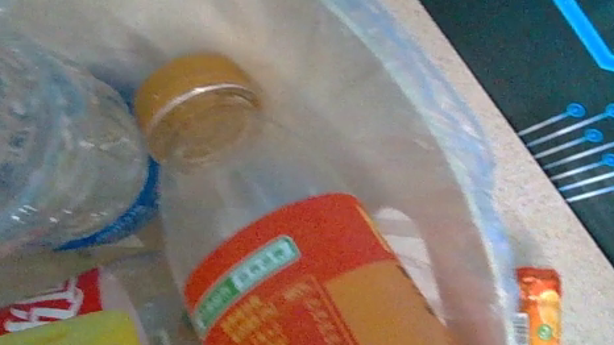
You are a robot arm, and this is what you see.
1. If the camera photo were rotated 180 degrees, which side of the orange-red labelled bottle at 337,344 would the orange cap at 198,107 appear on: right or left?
Right.
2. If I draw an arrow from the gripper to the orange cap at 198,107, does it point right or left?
Left.
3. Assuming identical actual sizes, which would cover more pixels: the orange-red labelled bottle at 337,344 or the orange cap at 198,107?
The orange-red labelled bottle.
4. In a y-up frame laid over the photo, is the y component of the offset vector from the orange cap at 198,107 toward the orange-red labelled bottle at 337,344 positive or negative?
Negative.
